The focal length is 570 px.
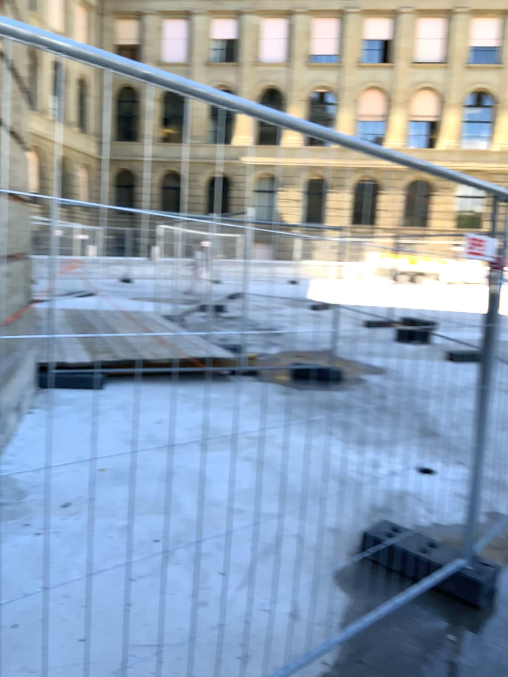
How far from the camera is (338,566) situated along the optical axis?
3.01 m

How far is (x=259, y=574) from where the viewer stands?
2.87 m

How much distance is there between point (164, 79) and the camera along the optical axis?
4.39ft

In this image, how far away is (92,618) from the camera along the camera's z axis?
8.09ft

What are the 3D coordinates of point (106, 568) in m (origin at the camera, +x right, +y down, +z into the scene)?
(-0.74, 1.15, 2.82)

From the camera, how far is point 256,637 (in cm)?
244

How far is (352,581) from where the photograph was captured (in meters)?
2.89

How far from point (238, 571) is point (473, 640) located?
1120mm

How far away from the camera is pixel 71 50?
115cm

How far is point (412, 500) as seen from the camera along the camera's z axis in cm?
377

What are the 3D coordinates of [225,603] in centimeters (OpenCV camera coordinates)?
(-14, 123, 263)

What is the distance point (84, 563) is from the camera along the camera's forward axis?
9.39 feet

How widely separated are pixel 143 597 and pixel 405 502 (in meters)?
1.87

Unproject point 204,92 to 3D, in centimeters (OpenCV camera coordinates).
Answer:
(-12, -57, 134)
